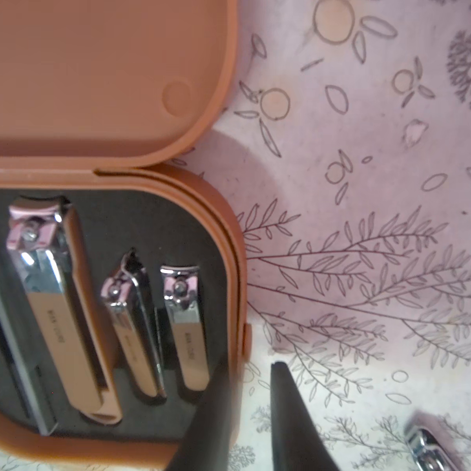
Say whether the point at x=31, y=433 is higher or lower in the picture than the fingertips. lower
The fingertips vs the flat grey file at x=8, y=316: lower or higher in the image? lower
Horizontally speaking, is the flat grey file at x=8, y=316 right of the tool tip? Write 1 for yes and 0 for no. 0
